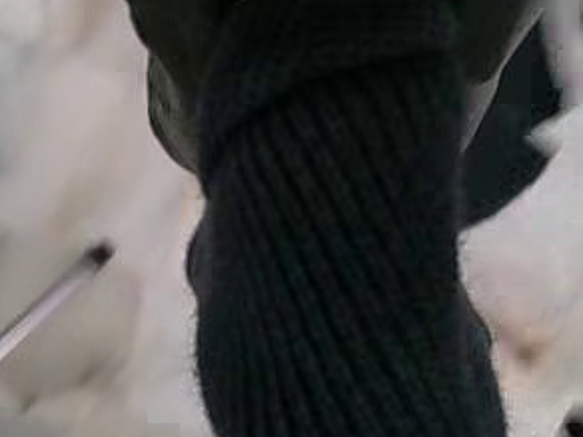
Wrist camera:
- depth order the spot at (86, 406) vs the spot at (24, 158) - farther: spot at (86, 406)
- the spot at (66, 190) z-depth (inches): 37.3
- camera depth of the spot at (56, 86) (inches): 34.9
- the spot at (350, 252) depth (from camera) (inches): 2.0
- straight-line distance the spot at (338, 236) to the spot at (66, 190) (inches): 36.8
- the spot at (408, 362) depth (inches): 2.0
